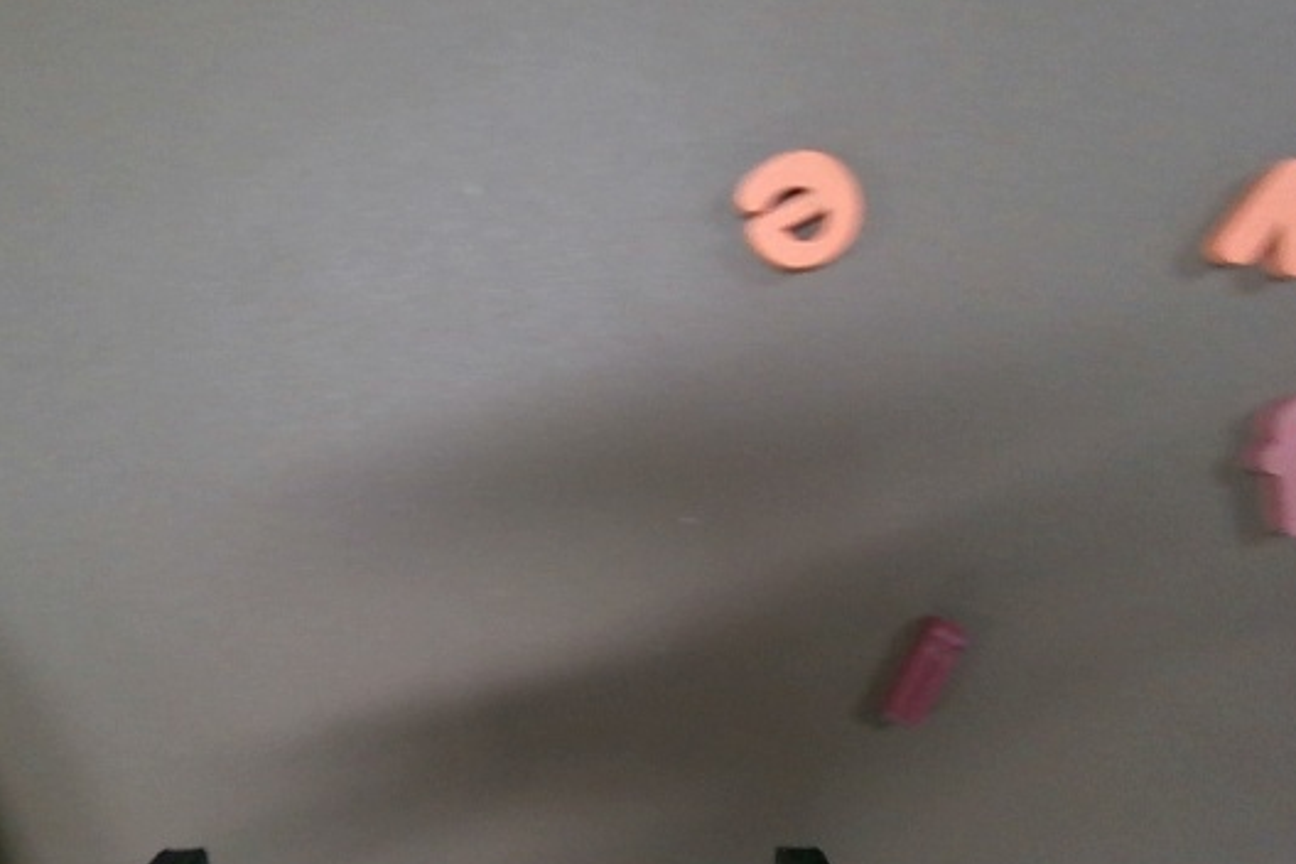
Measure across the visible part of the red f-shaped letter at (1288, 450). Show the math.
Real size ≈ 3.2 cm
Edge pixels: (1288, 398), (1288, 536)
Size in the image = 536 − 398 = 138 px
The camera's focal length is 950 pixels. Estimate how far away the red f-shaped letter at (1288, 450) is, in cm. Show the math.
Distance from the camera = focal length × real size / size in the image = 950 × 3.2 / 138 = 22.0 cm
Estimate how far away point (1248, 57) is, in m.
0.209
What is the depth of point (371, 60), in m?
0.215
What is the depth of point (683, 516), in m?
0.231
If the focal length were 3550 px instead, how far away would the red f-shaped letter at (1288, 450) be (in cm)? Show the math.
Distance from the camera = focal length × real size / size in the image = 3550 × 3.2 / 138 = 82.3 cm
